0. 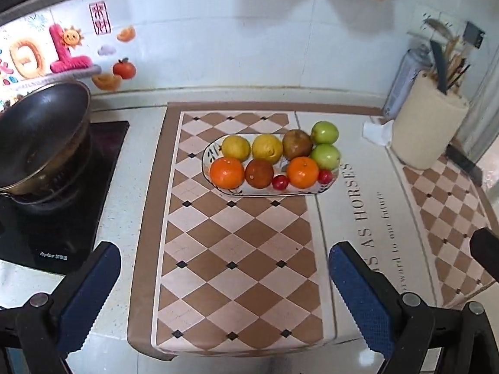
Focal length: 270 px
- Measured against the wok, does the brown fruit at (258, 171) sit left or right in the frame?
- right
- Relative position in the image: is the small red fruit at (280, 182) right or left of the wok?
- right
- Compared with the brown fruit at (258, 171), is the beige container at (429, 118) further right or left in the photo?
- right
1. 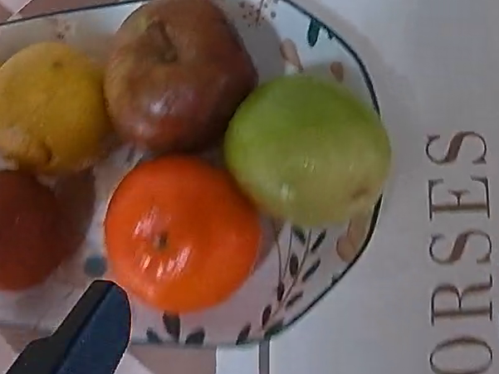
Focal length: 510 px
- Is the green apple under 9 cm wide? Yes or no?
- yes
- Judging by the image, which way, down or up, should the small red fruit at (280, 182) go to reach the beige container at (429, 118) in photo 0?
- up
